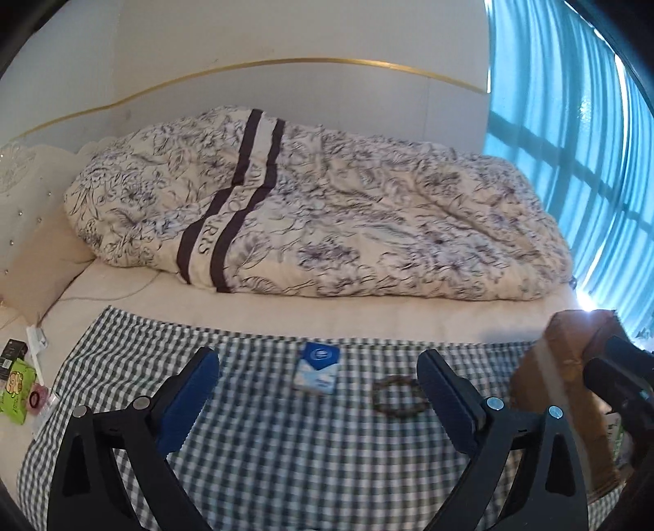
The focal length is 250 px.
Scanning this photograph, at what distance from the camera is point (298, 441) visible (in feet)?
0.858

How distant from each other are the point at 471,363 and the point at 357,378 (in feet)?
0.625

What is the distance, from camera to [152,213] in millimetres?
573

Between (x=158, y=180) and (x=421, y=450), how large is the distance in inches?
34.13

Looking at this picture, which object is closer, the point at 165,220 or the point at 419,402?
the point at 419,402

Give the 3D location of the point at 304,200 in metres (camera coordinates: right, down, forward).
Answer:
(-0.035, -0.216, 0.662)

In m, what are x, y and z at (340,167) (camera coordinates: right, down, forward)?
(0.068, -0.338, 0.700)

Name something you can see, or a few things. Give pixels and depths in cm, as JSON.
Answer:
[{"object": "checked cloth", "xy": [285, 449], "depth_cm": 25.2}]

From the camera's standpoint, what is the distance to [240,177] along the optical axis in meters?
0.643

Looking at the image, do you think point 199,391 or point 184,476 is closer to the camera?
point 199,391

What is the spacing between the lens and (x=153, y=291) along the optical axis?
485 millimetres

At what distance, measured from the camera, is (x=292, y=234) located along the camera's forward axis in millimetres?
522

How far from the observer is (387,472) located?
22.4cm

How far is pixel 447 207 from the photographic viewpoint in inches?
22.99

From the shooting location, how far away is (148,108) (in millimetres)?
899

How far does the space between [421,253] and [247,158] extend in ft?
1.784

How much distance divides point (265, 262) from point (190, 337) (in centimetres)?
19.5

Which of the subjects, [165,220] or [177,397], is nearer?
[177,397]
